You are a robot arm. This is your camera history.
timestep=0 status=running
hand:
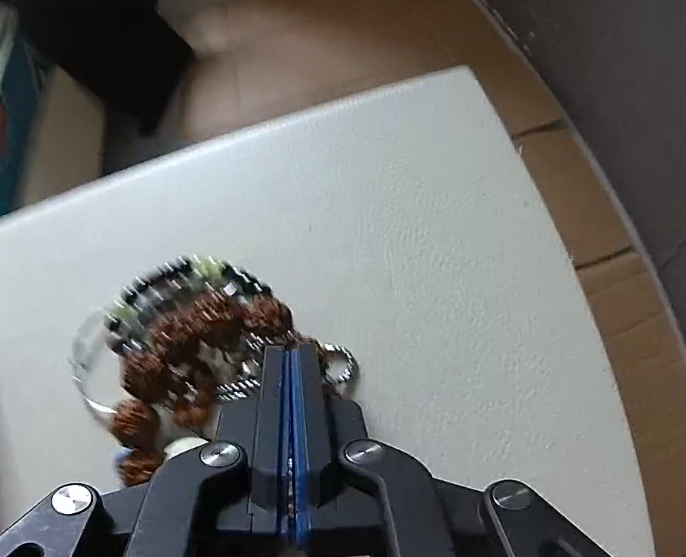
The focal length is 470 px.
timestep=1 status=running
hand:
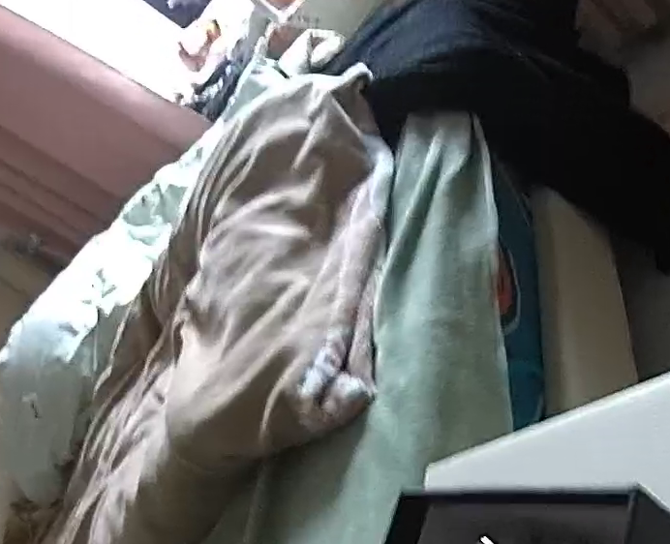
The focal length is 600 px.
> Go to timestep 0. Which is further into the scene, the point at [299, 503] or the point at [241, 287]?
The point at [241, 287].
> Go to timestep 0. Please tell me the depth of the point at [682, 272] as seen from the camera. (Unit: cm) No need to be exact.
53 centimeters.
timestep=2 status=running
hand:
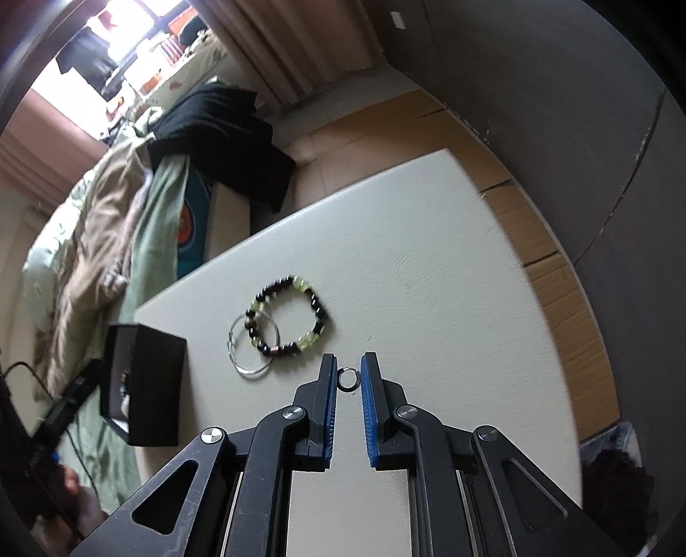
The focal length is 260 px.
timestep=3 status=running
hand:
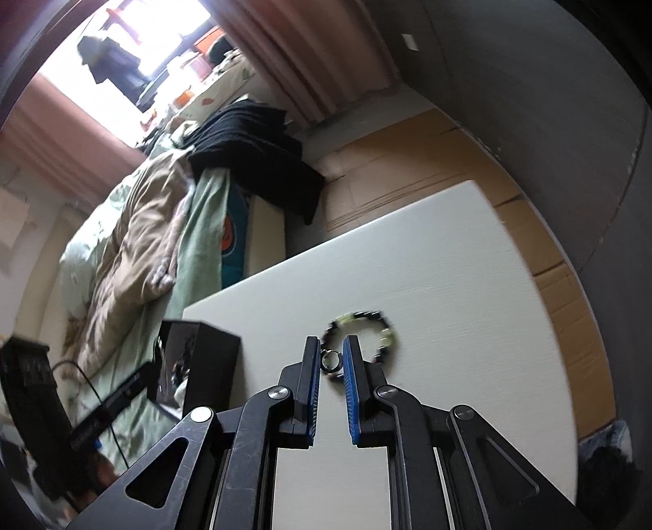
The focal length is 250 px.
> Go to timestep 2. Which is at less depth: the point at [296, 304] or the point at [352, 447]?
The point at [352, 447].
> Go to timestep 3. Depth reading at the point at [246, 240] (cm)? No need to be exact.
67 centimeters.
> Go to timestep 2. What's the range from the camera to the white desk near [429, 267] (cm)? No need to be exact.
16 centimeters.
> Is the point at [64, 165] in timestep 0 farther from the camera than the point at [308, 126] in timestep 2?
No.
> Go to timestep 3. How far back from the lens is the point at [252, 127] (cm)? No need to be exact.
81 centimeters.
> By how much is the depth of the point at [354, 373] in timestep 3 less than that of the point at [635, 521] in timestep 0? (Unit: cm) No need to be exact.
4 centimeters.
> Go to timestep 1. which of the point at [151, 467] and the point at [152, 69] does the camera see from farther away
The point at [152, 69].
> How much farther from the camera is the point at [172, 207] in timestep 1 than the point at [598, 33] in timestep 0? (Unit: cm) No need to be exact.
86 centimeters.
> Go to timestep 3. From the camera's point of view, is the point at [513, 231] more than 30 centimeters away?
Yes.
